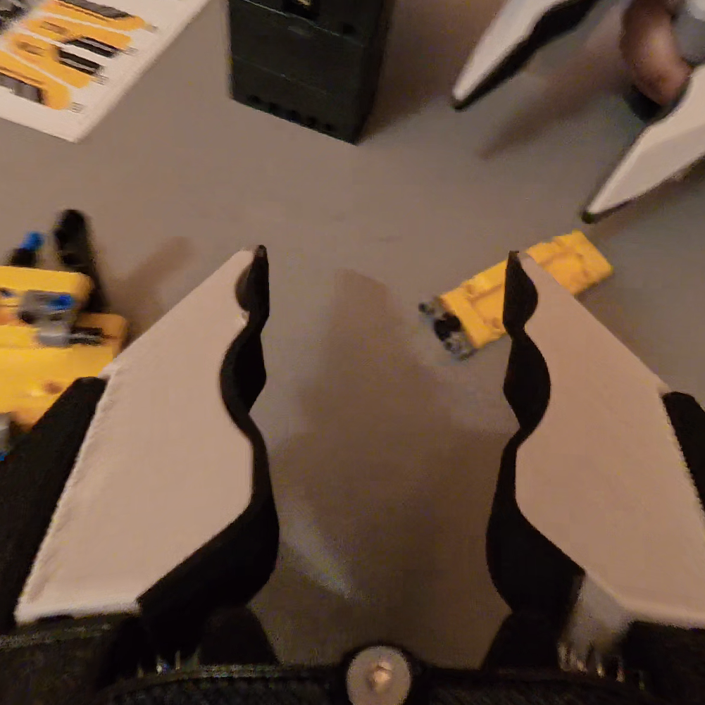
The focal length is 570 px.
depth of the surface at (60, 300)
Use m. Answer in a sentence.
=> The surface at (60, 300) is at a depth of 0.158 metres.
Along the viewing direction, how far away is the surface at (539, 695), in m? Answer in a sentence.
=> In this image, the depth of the surface at (539, 695) is roughly 0.052 metres.
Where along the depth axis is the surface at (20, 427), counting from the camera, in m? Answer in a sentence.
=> Measured from the camera, the surface at (20, 427) is 0.149 metres away.
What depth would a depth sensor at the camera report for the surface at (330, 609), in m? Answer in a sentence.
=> From the viewpoint of this photo, the surface at (330, 609) is 0.160 metres away.
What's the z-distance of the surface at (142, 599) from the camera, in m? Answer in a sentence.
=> From the lens, the surface at (142, 599) is about 0.066 metres away.
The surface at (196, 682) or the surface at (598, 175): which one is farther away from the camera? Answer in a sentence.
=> Measured from the camera, the farther of the surface at (196, 682) and the surface at (598, 175) is the surface at (598, 175).
